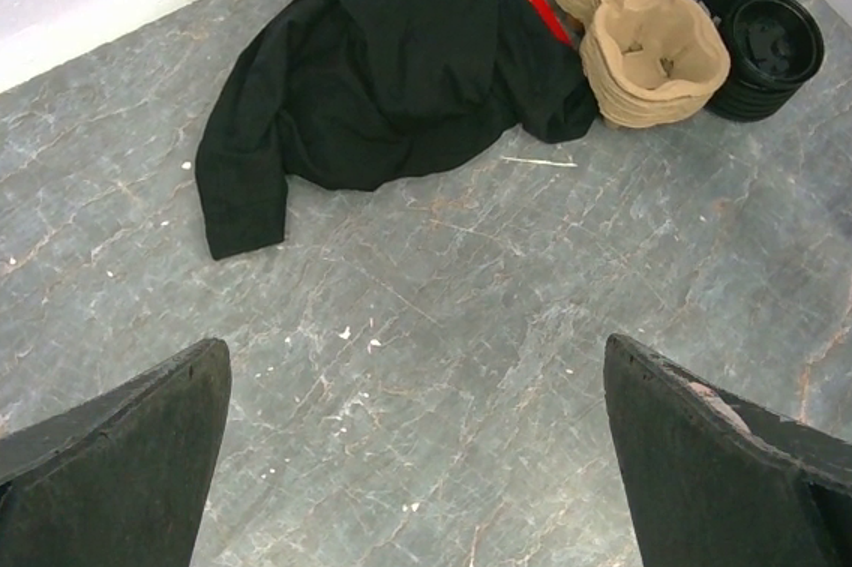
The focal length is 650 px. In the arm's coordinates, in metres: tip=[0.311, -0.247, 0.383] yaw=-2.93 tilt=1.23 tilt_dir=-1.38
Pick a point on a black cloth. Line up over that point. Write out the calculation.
Black cloth: at (410, 57)
Where the gripper would land: (394, 461)
Offset right in the picture: about 0.008 m
Offset up in the picture: about 0.310 m
Picture right, in the arm's axes = (cos(yaw), sin(yaw)) = (cos(-2.93), sin(-2.93)) = (-0.978, -0.210)
Picture up, in the arm's axes = (-sin(yaw), cos(yaw)) = (0.210, -0.978)
Move = offset right * picture right + offset up * picture up = 0.008 * (-0.978, -0.210) + 0.310 * (0.210, -0.978) = (0.057, -0.305) m
New position = tip + move = (0.311, -0.247) + (0.057, -0.305) = (0.368, -0.552) m
Length of the move = sqrt(0.057^2 + (-0.305)^2) = 0.310 m
Lined up before moving (within 0.02 m)? 0.310 >= 0.02, so no
